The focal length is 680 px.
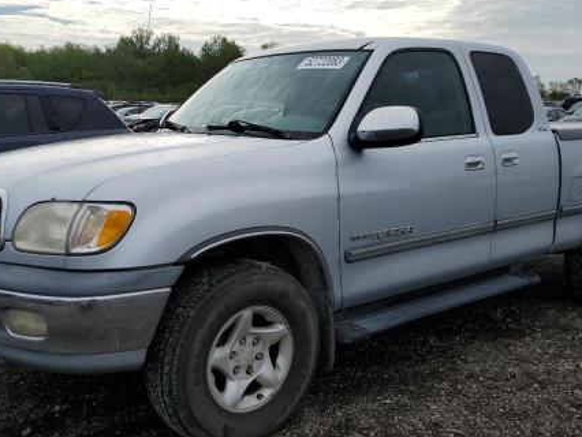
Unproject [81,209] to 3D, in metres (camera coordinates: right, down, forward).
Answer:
(-0.79, -0.03, 2.58)

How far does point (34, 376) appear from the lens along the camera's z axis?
3.70 m

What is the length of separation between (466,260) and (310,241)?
48.8 inches

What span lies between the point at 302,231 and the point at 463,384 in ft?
4.42

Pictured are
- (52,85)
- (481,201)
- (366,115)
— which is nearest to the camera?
(366,115)

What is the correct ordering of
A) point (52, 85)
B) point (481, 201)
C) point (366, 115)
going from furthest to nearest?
point (52, 85) > point (481, 201) > point (366, 115)

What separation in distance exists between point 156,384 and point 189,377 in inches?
5.6

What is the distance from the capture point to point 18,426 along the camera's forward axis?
3134mm

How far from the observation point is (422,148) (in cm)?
361

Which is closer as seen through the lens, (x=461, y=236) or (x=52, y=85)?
(x=461, y=236)

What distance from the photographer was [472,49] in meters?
4.21

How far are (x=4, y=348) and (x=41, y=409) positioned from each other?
0.77m

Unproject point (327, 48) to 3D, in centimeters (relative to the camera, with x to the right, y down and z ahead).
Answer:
(21, -96, 386)

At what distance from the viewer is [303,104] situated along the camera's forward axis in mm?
3516

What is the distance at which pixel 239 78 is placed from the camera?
4133 mm

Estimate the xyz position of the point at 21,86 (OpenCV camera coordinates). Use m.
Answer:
(-2.81, -1.37, 7.21)

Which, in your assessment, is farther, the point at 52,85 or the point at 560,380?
the point at 52,85

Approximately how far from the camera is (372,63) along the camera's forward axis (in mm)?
3569

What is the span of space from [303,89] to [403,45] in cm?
64

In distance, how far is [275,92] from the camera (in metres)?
3.73

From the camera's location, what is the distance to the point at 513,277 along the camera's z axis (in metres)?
4.34

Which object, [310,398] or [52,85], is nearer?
[310,398]

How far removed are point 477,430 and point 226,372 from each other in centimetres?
121
